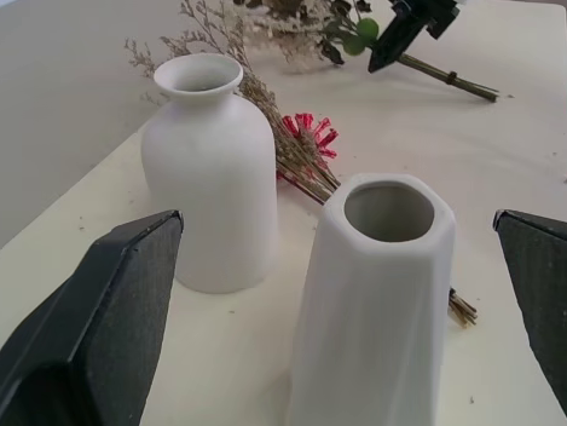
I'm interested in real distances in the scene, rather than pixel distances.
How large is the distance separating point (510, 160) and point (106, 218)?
32.9cm

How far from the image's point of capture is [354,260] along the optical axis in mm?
149

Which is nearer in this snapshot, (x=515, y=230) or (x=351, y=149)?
(x=515, y=230)

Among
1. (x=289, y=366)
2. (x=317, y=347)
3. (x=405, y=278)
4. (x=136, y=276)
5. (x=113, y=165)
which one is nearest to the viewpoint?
(x=136, y=276)

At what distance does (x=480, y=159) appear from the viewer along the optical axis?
0.40 meters

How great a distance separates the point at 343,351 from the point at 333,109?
330mm

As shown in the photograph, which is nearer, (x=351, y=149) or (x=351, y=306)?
(x=351, y=306)

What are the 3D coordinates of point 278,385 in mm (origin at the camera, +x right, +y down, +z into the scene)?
(-3, 91, 254)

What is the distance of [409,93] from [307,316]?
35.9 cm

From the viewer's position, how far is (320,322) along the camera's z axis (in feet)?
0.56

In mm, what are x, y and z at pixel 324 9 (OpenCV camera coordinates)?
(39, -195, 445)

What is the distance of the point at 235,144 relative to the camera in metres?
0.24

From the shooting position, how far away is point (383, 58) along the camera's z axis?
466 millimetres

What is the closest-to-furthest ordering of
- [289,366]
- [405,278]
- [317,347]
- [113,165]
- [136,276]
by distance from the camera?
1. [136,276]
2. [405,278]
3. [317,347]
4. [289,366]
5. [113,165]

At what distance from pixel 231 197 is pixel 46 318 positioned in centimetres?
19.6

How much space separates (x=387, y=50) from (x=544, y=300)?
0.42 metres

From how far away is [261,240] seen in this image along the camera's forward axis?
29.0cm

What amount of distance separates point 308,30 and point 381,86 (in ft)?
0.32

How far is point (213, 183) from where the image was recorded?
0.25 meters

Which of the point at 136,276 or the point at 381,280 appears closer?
the point at 136,276

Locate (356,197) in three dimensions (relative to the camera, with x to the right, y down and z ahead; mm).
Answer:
(25, -5, 164)

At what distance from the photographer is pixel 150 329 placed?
0.272 feet

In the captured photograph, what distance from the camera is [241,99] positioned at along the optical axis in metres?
0.26
